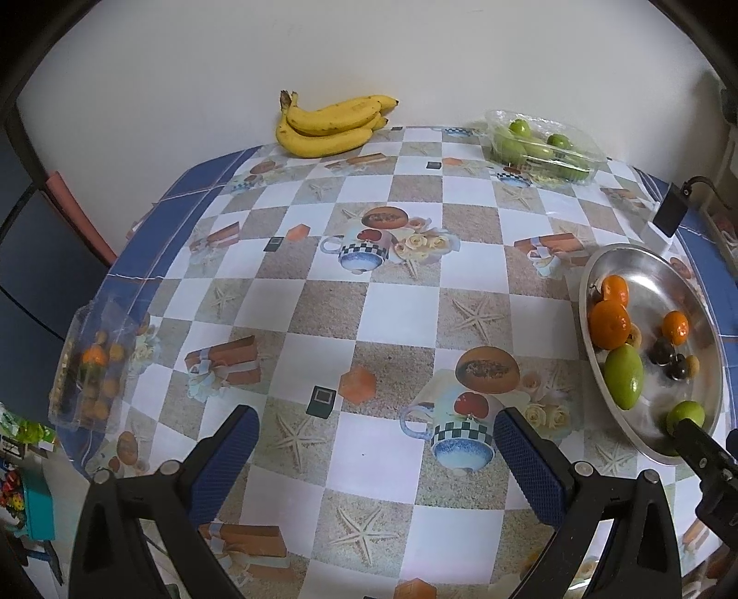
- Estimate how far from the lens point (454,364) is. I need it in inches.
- 8.6 inches
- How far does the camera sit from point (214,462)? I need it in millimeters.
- 70 millimeters
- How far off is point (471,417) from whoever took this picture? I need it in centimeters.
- 19.4 centimeters
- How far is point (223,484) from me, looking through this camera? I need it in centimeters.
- 7.2 centimeters
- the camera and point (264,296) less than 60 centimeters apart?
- Yes
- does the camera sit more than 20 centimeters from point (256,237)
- Yes
